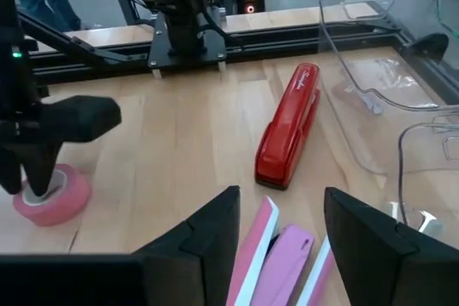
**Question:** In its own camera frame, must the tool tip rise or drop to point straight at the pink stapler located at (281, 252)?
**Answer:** down

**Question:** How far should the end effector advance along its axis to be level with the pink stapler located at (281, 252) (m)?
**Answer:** 0.089 meters

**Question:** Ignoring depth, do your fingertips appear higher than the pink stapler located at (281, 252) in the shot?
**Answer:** yes

